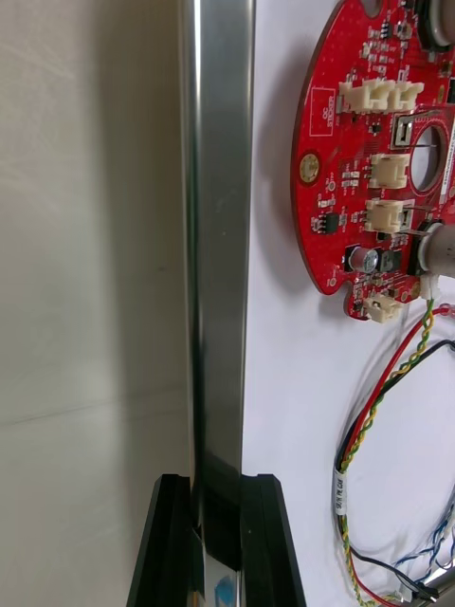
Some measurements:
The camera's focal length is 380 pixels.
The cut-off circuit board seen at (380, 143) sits 123 millimetres from the camera.
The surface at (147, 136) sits 100 millimetres from the camera.
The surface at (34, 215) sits 98 millimetres from the camera.
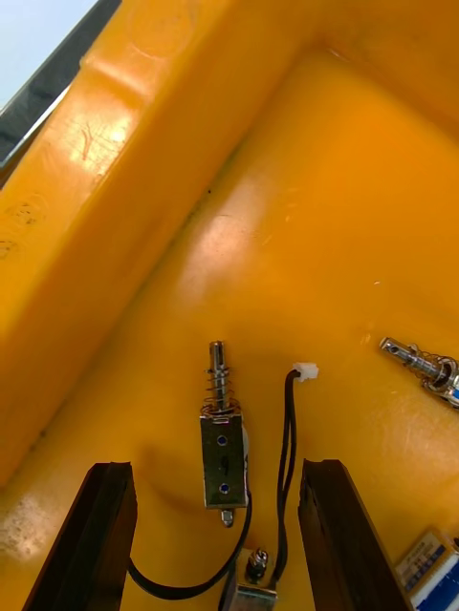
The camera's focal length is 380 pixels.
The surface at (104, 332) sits 130 millimetres from the camera.
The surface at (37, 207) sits 70 millimetres from the camera.
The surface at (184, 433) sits 136 millimetres from the camera.
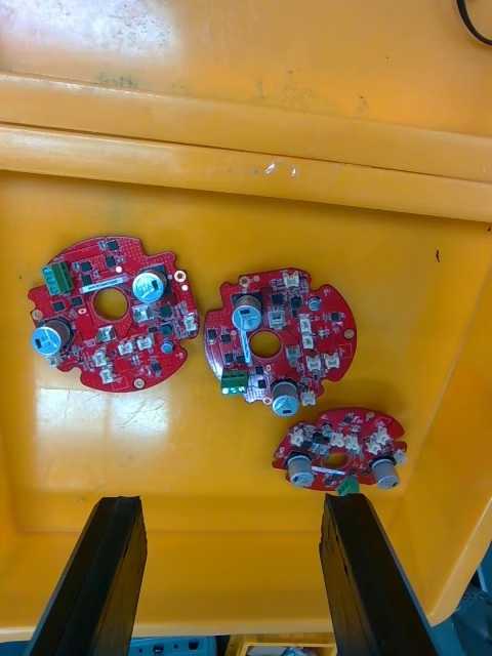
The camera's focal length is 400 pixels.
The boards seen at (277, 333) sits 242 millimetres from the camera.
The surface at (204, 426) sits 280 millimetres from the camera.
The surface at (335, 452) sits 284 millimetres from the camera.
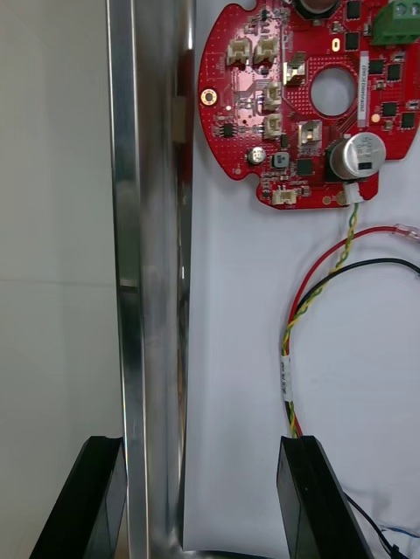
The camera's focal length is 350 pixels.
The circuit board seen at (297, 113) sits 140 millimetres from the camera.
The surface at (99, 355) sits 189 millimetres from the camera.
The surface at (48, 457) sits 207 millimetres from the camera.
